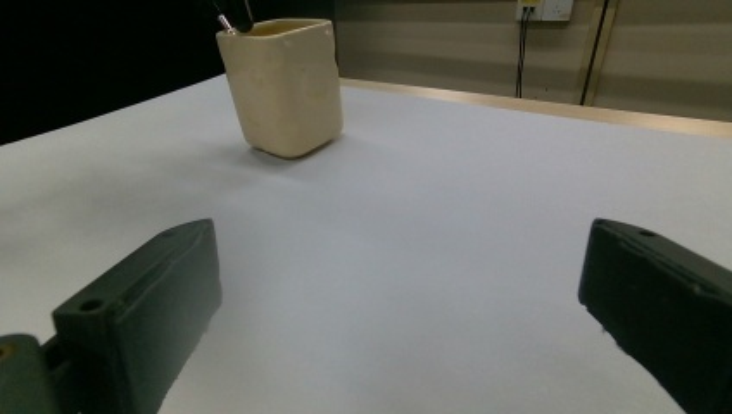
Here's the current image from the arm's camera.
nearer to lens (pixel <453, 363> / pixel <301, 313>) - pixel <453, 363>
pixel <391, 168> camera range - 31.8 cm
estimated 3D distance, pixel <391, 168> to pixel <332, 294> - 14.4 cm
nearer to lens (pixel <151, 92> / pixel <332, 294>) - pixel <332, 294>
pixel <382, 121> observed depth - 40.7 cm
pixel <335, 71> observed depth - 34.1 cm
